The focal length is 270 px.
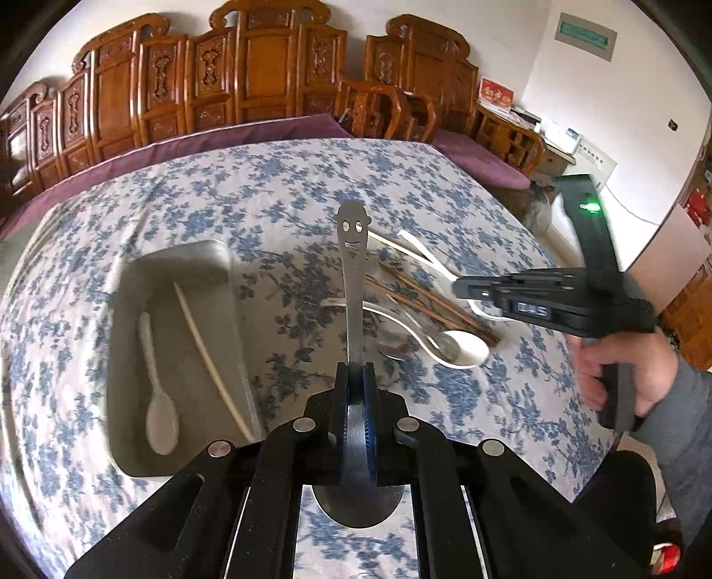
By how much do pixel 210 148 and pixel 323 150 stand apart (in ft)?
1.65

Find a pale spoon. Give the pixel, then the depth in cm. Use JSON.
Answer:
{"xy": [158, 401], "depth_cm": 18.2}

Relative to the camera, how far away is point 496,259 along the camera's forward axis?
38.8 cm

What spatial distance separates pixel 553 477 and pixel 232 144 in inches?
43.81

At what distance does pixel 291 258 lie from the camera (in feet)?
1.04

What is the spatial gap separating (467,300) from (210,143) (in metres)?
0.96

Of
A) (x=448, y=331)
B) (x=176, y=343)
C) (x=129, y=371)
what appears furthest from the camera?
(x=448, y=331)

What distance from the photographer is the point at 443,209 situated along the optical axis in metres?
0.45

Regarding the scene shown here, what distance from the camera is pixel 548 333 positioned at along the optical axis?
1.025 feet

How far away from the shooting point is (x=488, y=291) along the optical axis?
0.21m

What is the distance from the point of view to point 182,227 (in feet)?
1.06

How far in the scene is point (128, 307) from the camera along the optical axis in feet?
0.66

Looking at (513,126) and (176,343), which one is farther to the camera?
(513,126)

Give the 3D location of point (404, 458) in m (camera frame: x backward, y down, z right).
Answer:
(-0.071, 0.046, 0.014)

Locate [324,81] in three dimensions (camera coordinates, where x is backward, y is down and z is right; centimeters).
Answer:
(-92.5, -99.0, -14.1)

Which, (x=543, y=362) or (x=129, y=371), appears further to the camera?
(x=543, y=362)

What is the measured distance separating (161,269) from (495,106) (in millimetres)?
1877

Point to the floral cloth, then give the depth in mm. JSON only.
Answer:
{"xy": [267, 187], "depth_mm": 407}

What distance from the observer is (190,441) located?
17.4 centimetres

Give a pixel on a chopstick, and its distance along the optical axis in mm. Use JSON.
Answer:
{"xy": [207, 357], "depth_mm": 221}
